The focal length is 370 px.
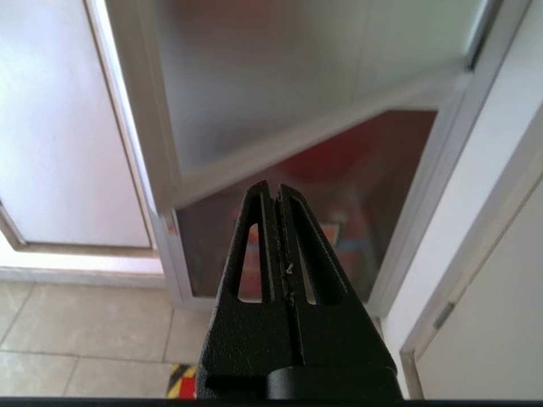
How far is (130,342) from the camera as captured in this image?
1285mm

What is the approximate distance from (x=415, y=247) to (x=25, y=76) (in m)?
1.11

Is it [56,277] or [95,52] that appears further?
[56,277]

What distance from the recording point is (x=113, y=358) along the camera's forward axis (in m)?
1.23

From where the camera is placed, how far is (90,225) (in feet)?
4.16

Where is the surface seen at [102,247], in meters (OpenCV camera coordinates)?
(-0.647, 0.168, 1.345)

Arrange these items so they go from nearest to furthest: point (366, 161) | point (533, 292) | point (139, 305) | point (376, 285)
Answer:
point (533, 292)
point (366, 161)
point (376, 285)
point (139, 305)

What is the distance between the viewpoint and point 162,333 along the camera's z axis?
1315mm

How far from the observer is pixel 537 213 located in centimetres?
61.0

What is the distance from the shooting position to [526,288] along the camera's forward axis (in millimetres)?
627

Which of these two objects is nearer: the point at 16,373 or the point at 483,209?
the point at 483,209

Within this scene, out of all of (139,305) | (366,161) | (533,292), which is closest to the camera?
(533,292)

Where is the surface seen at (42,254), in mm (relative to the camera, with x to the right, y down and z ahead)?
(-880, 194, 1329)

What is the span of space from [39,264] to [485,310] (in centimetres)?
148.0

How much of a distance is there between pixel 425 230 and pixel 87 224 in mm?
1092

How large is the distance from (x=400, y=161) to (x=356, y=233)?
0.24 meters

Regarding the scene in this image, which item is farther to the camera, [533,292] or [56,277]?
[56,277]

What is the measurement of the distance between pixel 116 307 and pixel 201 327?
0.35 meters

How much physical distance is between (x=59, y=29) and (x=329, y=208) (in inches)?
30.55

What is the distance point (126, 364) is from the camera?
1225mm

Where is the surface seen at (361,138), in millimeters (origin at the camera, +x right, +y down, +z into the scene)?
(183, -135, 776)

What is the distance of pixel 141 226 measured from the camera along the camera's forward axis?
126.9 cm

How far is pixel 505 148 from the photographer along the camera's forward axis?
641 mm
